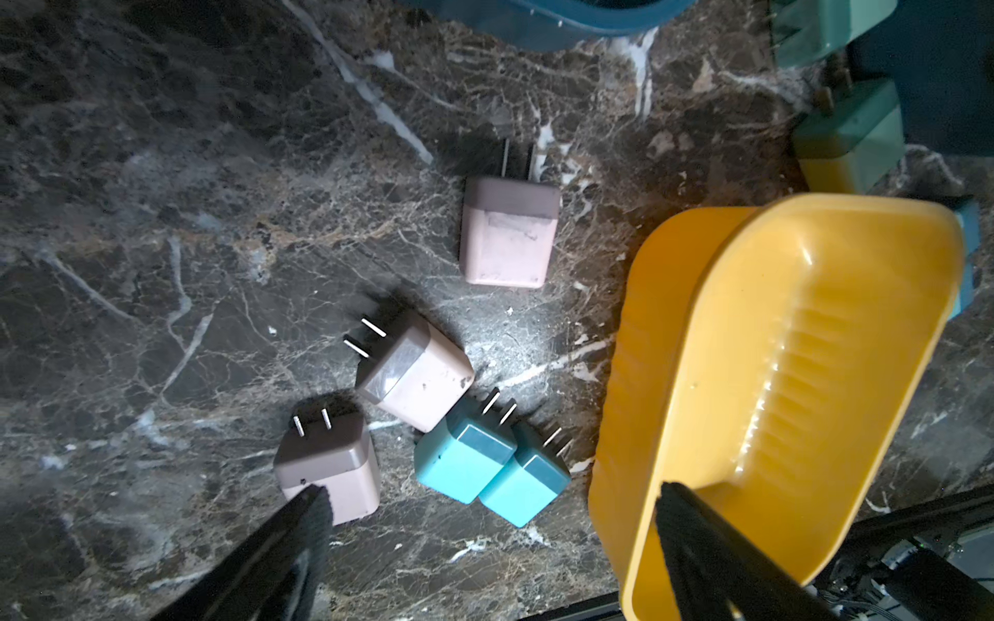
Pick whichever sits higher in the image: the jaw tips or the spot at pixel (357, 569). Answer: The jaw tips.
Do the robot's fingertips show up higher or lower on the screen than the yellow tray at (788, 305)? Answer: Lower.
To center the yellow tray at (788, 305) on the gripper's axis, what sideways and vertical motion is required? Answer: Right 20.5 centimetres, down 2.1 centimetres.
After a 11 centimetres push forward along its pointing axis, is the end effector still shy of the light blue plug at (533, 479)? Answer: No.
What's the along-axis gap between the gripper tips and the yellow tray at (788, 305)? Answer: 15.0 centimetres.
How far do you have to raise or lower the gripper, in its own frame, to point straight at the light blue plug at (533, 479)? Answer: Down 8.7 centimetres.
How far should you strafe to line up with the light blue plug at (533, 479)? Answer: Right 2.5 centimetres.
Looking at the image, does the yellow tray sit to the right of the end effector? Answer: Yes.
